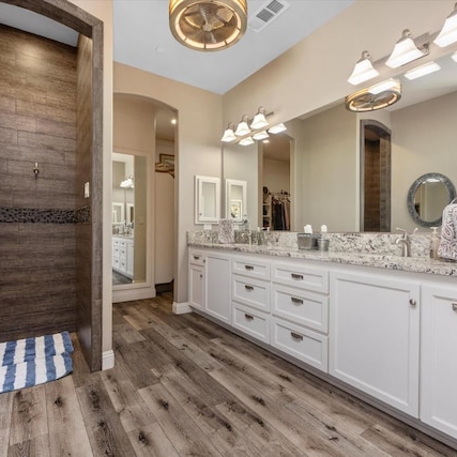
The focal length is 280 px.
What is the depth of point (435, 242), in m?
1.74
